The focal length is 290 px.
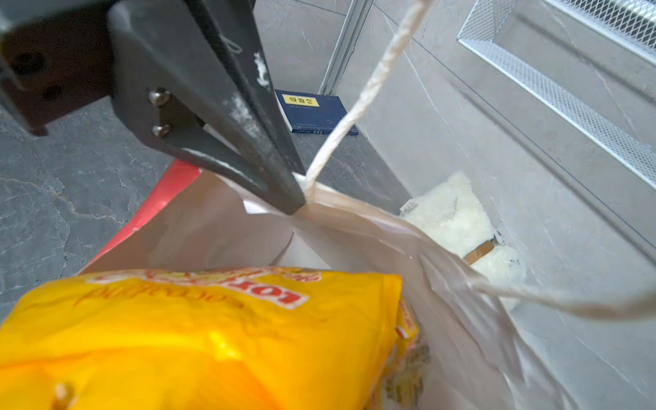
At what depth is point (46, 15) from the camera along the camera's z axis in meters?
0.076

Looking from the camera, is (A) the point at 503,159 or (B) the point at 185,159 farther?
(A) the point at 503,159

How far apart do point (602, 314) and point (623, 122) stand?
0.268m

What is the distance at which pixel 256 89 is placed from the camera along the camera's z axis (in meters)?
0.106

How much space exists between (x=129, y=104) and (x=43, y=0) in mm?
39

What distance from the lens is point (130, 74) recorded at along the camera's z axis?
97mm

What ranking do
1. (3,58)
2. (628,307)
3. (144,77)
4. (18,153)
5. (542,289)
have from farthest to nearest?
(542,289) → (628,307) → (18,153) → (144,77) → (3,58)

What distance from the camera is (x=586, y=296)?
17.26 inches

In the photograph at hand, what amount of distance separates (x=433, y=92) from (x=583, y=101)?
0.255 m

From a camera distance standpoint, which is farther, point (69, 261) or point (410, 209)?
point (410, 209)

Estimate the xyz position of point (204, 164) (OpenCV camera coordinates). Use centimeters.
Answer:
(-5.5, -1.7, 12.7)

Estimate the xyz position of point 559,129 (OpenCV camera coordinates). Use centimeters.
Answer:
(36.5, -11.2, 43.9)

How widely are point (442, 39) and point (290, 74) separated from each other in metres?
0.387

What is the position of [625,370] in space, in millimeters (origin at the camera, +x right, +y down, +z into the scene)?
(445, 231, 413)

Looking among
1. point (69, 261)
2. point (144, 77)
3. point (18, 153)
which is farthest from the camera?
point (18, 153)

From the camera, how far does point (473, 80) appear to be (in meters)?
0.532

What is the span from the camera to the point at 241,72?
4.07 inches

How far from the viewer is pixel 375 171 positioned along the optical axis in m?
0.647

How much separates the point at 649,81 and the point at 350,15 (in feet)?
1.939

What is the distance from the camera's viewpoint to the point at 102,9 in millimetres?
85

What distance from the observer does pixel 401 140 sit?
67.9cm

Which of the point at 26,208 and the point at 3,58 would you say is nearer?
the point at 3,58

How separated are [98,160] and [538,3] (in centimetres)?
69.0
